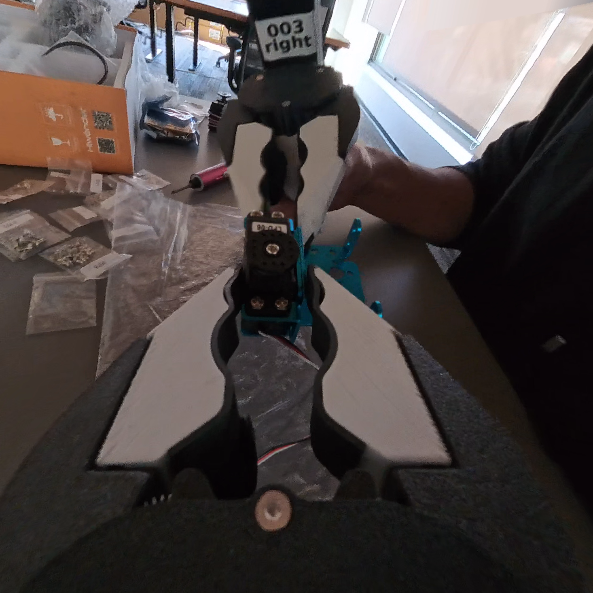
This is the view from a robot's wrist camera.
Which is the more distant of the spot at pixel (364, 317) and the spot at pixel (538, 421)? The spot at pixel (538, 421)
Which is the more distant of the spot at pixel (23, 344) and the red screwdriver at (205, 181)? The red screwdriver at (205, 181)
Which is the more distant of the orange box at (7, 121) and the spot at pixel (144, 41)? The spot at pixel (144, 41)
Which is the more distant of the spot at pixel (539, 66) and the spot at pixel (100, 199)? The spot at pixel (539, 66)
